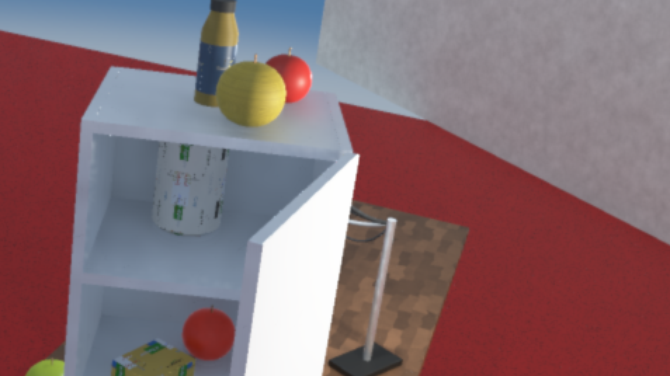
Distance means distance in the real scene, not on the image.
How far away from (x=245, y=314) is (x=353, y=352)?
93.9 cm

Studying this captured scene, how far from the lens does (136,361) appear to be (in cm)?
120.8

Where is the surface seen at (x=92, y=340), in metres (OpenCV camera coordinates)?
(-0.322, 0.203, 1.268)

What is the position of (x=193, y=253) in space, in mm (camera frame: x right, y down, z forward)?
(-173, 80, 1168)

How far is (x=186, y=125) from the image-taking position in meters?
1.045

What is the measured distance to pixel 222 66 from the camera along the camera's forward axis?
3.635ft

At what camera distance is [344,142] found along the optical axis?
1.073m

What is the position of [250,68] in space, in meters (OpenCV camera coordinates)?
(-0.091, -0.131, 1.042)

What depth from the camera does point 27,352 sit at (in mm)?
2794

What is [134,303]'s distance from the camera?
134.9 centimetres

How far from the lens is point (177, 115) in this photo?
1073mm

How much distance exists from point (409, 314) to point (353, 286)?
140 millimetres

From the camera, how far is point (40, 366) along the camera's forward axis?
1.423 metres

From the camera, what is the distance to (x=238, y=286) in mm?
1106
